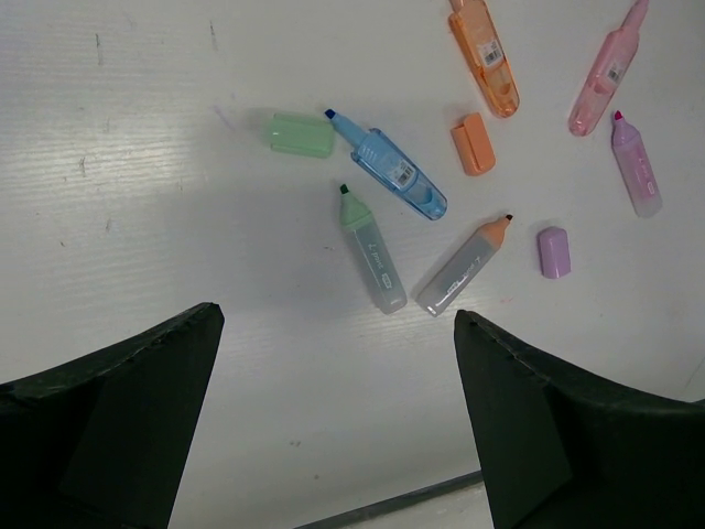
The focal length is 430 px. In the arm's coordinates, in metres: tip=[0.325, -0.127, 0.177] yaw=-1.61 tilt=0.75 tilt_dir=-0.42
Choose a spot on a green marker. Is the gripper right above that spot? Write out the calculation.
Green marker: at (366, 241)
Going straight down, the gripper lands at: (268, 247)
Error right in the picture ≈ 0.067 m
Error up in the picture ≈ 0.003 m
Picture right, in the arm's axes = (cos(yaw), sin(yaw)) = (cos(-1.61), sin(-1.61)) = (-0.039, -0.999)
Picture up, in the arm's axes = (-sin(yaw), cos(yaw)) = (0.999, -0.039)
Move = error right * picture right + error up * picture up = 0.067 * (-0.039, -0.999) + 0.003 * (0.999, -0.039) = (0.000, -0.067) m
New position = tip + move = (0.325, -0.127) + (0.000, -0.067) = (0.325, -0.194) m
Length of the move = sqrt(0.000^2 + (-0.067)^2) = 0.067 m
Lined up (within 0.02 m)? 0.067 >= 0.02, so no
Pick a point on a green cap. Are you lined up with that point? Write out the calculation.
Green cap: at (294, 135)
Going straight down, the gripper lands at: (268, 247)
Error right in the picture ≈ 0.016 m
Error up in the picture ≈ 0.074 m
Picture right, in the arm's axes = (cos(yaw), sin(yaw)) = (cos(-1.61), sin(-1.61)) = (-0.039, -0.999)
Picture up, in the arm's axes = (-sin(yaw), cos(yaw)) = (0.999, -0.039)
Move = error right * picture right + error up * picture up = 0.016 * (-0.039, -0.999) + 0.074 * (0.999, -0.039) = (0.073, -0.019) m
New position = tip + move = (0.325, -0.127) + (0.073, -0.019) = (0.398, -0.146) m
Length of the move = sqrt(0.073^2 + (-0.019)^2) = 0.075 m
Lined up (within 0.02 m)? 0.075 >= 0.02, so no
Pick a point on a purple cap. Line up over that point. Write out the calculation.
Purple cap: at (554, 250)
Going straight down, the gripper lands at: (268, 247)
Error right in the picture ≈ 0.233 m
Error up in the picture ≈ -0.010 m
Picture right, in the arm's axes = (cos(yaw), sin(yaw)) = (cos(-1.61), sin(-1.61)) = (-0.039, -0.999)
Picture up, in the arm's axes = (-sin(yaw), cos(yaw)) = (0.999, -0.039)
Move = error right * picture right + error up * picture up = 0.233 * (-0.039, -0.999) + (-0.010) * (0.999, -0.039) = (-0.019, -0.232) m
New position = tip + move = (0.325, -0.127) + (-0.019, -0.232) = (0.306, -0.359) m
Length of the move = sqrt((-0.019)^2 + (-0.232)^2) = 0.233 m
Lined up before the move (within 0.02 m)? 0.233 >= 0.02, so no
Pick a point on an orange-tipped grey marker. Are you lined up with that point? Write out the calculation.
Orange-tipped grey marker: at (483, 245)
Going straight down, the gripper lands at: (268, 247)
Error right in the picture ≈ 0.166 m
Error up in the picture ≈ -0.003 m
Picture right, in the arm's axes = (cos(yaw), sin(yaw)) = (cos(-1.61), sin(-1.61)) = (-0.039, -0.999)
Picture up, in the arm's axes = (-sin(yaw), cos(yaw)) = (0.999, -0.039)
Move = error right * picture right + error up * picture up = 0.166 * (-0.039, -0.999) + (-0.003) * (0.999, -0.039) = (-0.009, -0.166) m
New position = tip + move = (0.325, -0.127) + (-0.009, -0.166) = (0.316, -0.293) m
Length of the move = sqrt((-0.009)^2 + (-0.166)^2) = 0.166 m
Lined up (within 0.02 m)? 0.166 >= 0.02, so no
